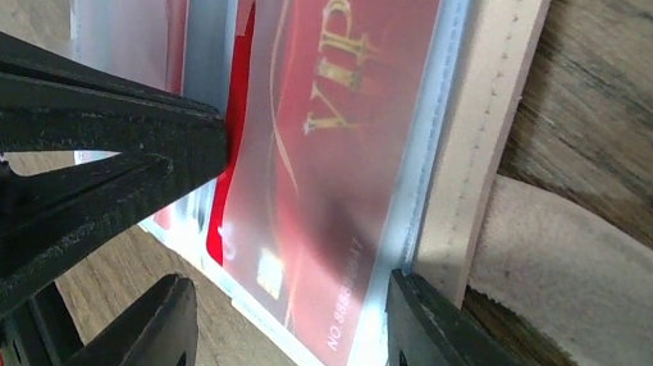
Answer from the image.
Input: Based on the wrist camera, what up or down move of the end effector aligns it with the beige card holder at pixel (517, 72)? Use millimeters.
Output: Up: 46mm.
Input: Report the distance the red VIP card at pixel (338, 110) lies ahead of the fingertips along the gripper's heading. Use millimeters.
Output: Roughly 19mm.
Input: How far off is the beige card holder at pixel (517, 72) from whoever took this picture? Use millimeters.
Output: Roughly 76mm.
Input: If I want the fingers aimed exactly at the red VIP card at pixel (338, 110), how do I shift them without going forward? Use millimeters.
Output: Right: 9mm, up: 32mm.
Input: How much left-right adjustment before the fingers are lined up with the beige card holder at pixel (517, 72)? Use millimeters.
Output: Right: 34mm.
